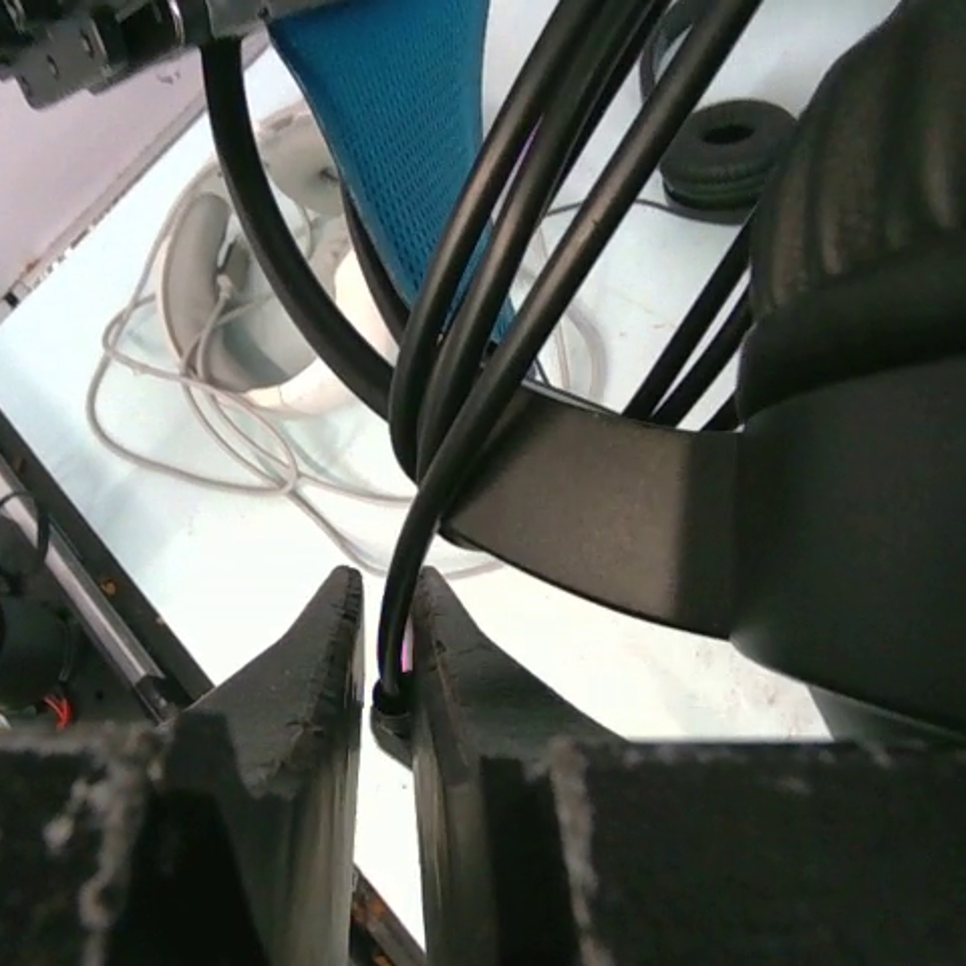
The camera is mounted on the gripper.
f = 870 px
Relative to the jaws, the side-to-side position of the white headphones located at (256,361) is 7.9 centimetres left.
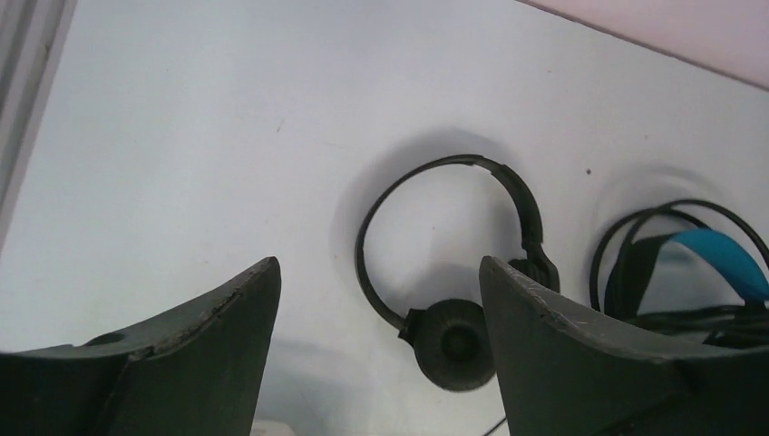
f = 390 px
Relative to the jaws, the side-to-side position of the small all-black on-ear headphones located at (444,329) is 4.6 centimetres right.
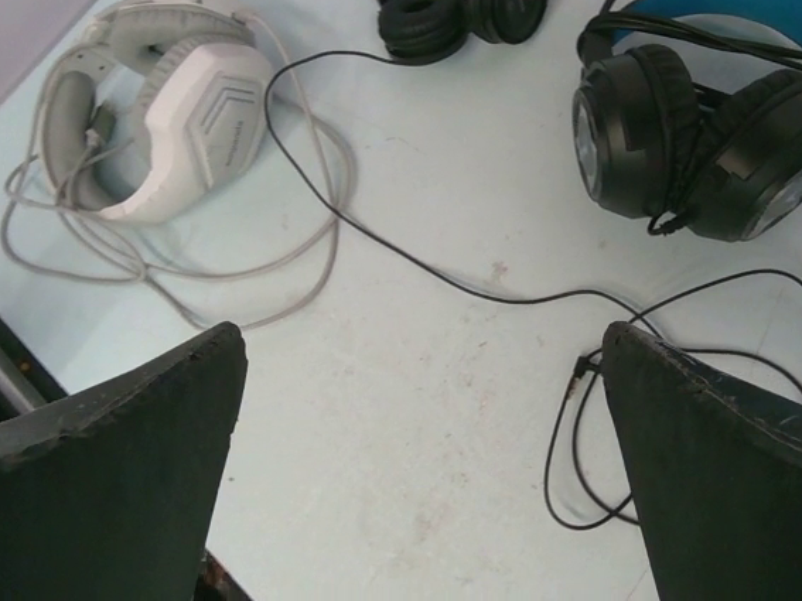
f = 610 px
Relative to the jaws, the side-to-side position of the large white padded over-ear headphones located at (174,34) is 18.1 centimetres left.
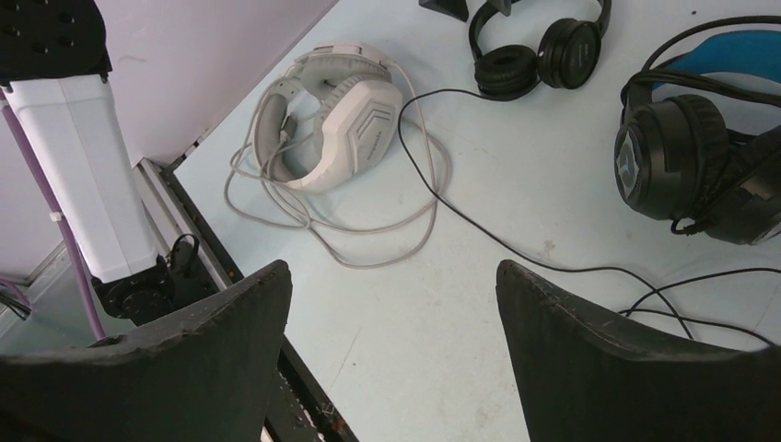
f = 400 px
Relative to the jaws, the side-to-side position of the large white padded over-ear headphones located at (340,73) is 6.0 centimetres left.
